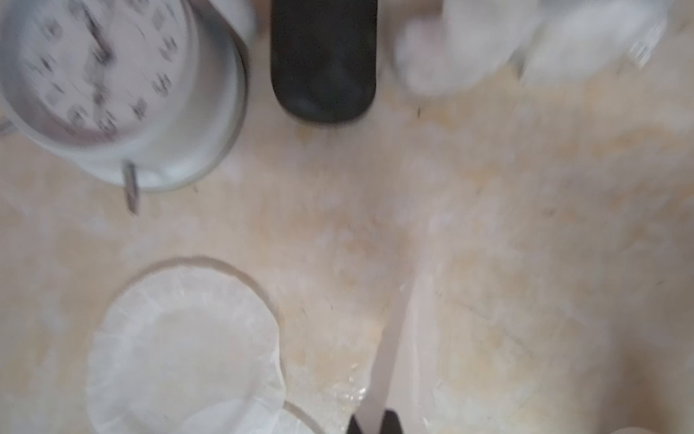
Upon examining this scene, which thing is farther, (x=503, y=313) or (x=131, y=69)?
(x=503, y=313)

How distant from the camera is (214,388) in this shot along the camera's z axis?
226 mm

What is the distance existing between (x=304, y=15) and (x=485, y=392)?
23.0 centimetres

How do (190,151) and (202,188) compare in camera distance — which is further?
(202,188)

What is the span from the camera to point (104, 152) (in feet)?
0.623

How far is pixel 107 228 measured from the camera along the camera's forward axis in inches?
9.43

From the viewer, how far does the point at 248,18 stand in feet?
0.654

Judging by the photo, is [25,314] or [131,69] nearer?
[131,69]

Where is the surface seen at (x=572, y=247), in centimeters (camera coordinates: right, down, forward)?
(14.2, 1.8, 22.1)

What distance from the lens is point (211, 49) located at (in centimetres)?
19.8

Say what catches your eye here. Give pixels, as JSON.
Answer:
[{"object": "held sheet", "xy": [396, 347]}]

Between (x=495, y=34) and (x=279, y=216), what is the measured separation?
0.151 m

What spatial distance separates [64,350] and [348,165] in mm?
205

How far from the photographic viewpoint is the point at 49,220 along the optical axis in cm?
24.2

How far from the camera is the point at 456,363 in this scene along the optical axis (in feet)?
0.720

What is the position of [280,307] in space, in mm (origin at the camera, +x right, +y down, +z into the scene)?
(-40, 52, 229)

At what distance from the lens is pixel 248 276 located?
232 millimetres

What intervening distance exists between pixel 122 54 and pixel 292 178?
0.347 feet
